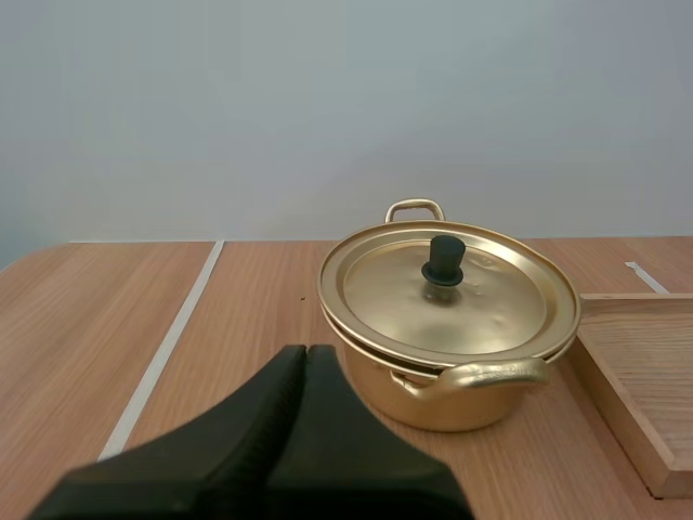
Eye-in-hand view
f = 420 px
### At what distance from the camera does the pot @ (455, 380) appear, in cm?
19.3 centimeters

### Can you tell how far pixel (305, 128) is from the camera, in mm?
423 millimeters

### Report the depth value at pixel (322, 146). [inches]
17.1 inches

